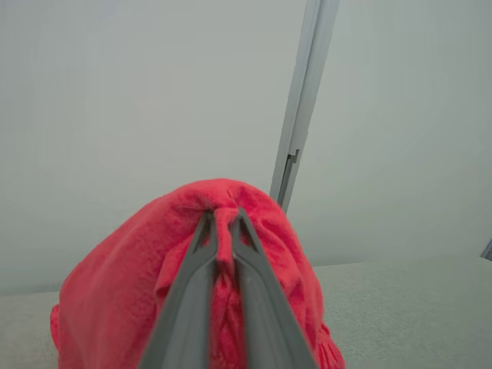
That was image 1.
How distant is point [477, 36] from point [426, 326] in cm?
About 69.5 cm.

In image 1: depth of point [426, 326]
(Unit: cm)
About 35.5 cm.

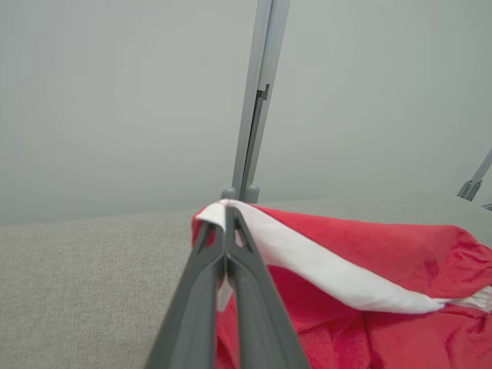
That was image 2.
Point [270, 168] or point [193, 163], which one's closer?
Point [193, 163].

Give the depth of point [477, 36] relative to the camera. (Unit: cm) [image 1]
About 62.5 cm.

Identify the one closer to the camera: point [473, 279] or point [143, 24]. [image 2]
Point [473, 279].

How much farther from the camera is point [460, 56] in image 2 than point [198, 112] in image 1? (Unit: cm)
21.0 cm.

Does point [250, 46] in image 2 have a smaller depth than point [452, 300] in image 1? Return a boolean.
False

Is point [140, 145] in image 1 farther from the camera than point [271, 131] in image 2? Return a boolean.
False

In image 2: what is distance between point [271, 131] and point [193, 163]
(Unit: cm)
About 21.3 cm.

